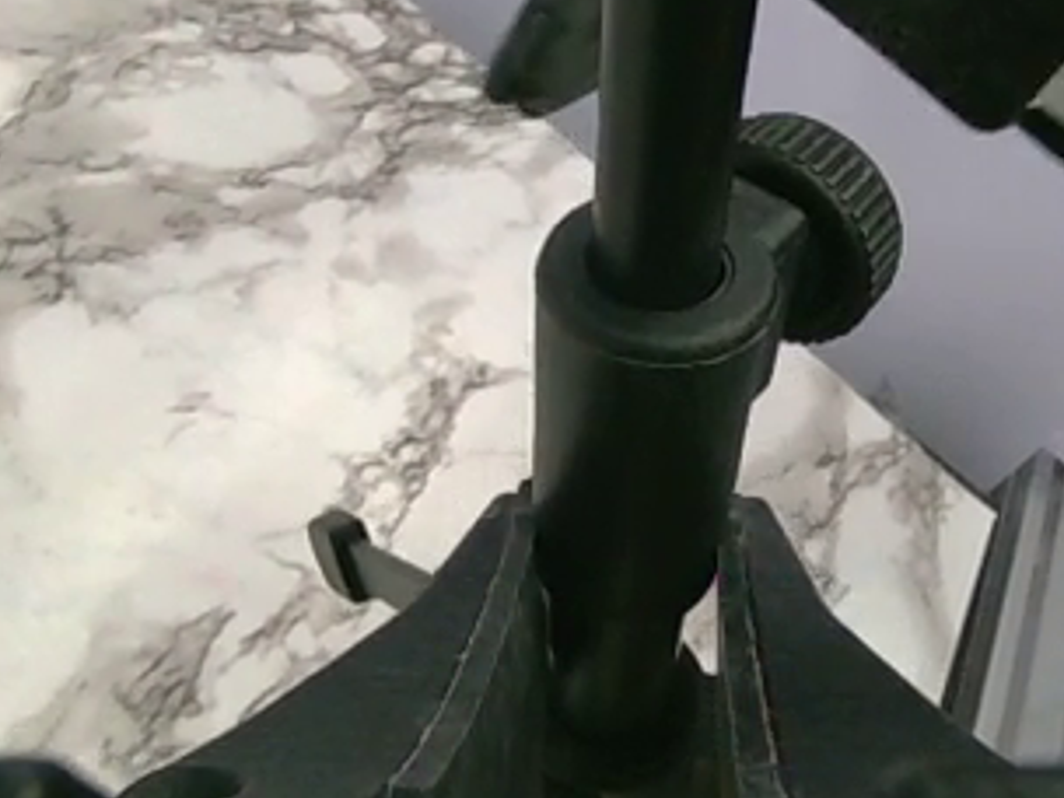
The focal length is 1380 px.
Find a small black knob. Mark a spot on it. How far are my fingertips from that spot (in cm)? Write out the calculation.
Where the fingertips would meet: pixel (635, 527), depth ≈ 14.9 cm
Small black knob: pixel (792, 159), depth ≈ 12.1 cm
Forward = object depth − fingertip depth = 12.1 − 14.9 = -2.8 cm
Right of the fingertips ≈ 1.5 cm
Down from the fingertips ≈ -3.6 cm
Total distance = √(forward² + right² + down²) = √((-2.8)² + 1.5² + (-3.6)²) = 4.8 cm
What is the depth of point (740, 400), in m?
0.111
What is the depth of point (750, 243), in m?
0.110
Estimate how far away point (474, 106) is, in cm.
57.4
